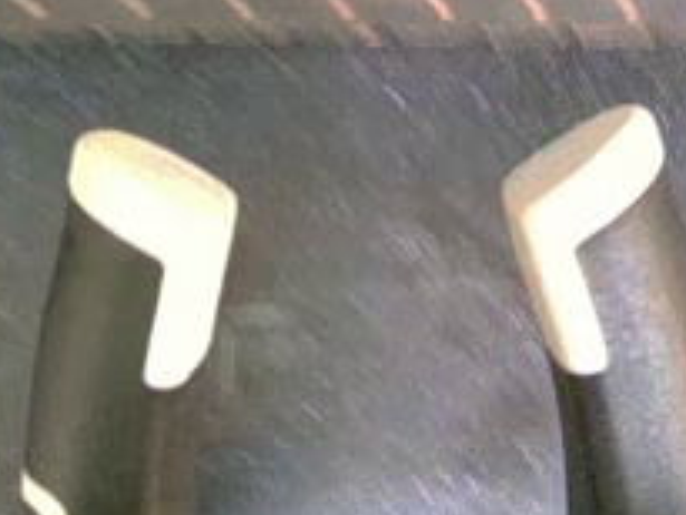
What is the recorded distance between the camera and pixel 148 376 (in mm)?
85

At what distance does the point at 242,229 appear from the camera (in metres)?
0.273

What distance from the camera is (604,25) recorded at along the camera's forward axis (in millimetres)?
295

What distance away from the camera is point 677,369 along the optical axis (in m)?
0.084

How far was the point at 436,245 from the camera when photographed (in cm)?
27.9

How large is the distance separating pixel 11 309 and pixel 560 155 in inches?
7.83

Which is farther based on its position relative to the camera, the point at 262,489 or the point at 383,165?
the point at 383,165

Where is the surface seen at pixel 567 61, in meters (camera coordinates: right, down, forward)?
(0.061, -0.053, 0.294)

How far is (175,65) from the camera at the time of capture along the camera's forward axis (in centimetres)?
28.0

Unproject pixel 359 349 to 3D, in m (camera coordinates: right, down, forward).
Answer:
(0.004, 0.023, 0.271)

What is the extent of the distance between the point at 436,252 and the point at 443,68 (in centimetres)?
5.0

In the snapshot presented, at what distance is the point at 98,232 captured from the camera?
0.277 ft

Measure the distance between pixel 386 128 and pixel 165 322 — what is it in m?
0.205

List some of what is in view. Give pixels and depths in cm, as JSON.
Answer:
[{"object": "pliers", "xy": [132, 416], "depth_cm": 8.5}]

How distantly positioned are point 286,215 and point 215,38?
0.051 metres

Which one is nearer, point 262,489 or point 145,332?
point 145,332

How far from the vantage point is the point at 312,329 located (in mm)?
270

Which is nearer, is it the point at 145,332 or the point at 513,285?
the point at 145,332
